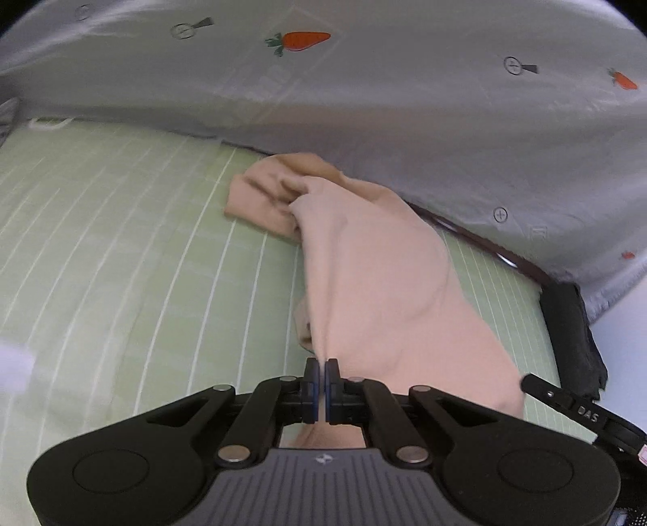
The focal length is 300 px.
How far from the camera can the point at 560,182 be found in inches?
14.50

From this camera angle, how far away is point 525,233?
17.51 inches

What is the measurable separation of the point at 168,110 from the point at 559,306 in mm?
823

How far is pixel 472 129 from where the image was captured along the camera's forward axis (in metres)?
0.338

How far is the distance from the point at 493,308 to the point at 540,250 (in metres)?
0.173

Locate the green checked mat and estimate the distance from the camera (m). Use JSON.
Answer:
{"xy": [121, 251], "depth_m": 0.246}

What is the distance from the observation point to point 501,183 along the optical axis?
1.327 ft

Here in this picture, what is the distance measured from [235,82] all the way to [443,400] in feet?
1.317

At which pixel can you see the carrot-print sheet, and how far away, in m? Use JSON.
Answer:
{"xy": [364, 102], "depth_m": 0.326}

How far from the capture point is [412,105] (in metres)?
0.323

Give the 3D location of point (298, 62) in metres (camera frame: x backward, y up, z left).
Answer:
(-0.287, 0.280, 0.029)

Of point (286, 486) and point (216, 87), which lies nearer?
point (286, 486)

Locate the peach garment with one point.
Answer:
(377, 283)

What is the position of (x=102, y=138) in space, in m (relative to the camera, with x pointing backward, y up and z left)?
(-0.303, 0.223, 0.318)

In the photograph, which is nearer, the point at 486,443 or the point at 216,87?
the point at 486,443

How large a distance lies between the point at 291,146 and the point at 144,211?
22.7 centimetres

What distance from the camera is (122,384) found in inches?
7.48

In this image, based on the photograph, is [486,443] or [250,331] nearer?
[486,443]

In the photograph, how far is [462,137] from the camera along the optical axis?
0.354m

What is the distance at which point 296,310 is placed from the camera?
289mm
